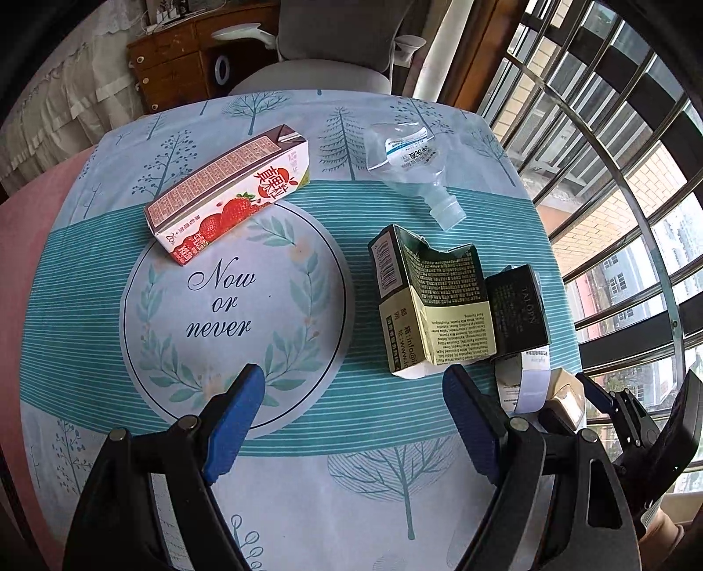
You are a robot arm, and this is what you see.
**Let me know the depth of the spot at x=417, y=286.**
6.7in

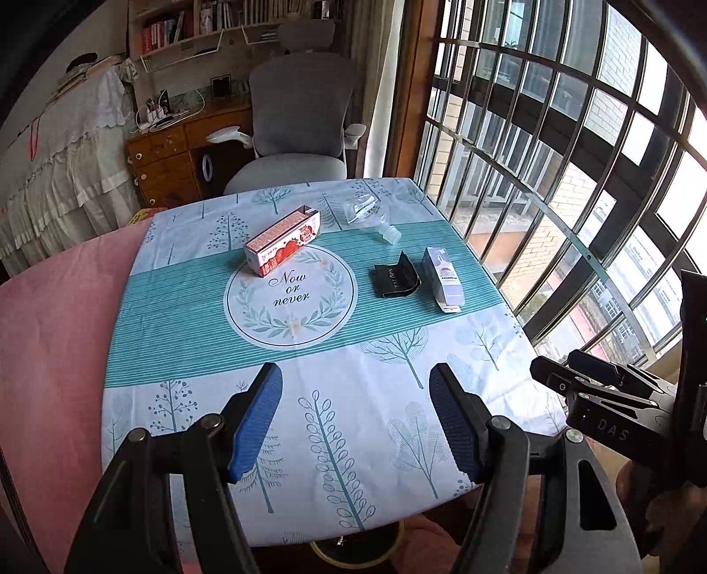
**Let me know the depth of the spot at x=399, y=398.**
12.0in

